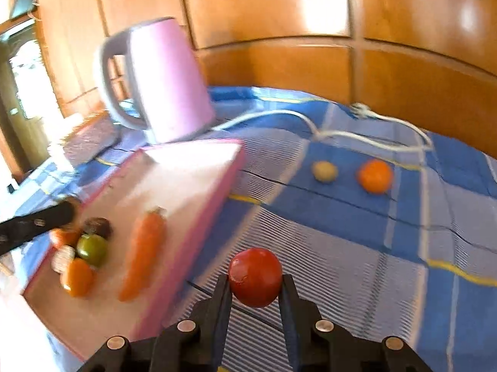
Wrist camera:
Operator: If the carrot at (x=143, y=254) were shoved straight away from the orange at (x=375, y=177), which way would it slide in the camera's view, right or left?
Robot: left
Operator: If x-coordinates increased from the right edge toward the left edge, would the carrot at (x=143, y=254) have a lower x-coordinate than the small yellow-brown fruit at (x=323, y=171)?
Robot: no
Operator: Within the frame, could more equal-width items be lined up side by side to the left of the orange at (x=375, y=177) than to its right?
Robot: yes
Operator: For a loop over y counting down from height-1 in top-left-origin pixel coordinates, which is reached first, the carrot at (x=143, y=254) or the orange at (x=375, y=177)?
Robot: the carrot
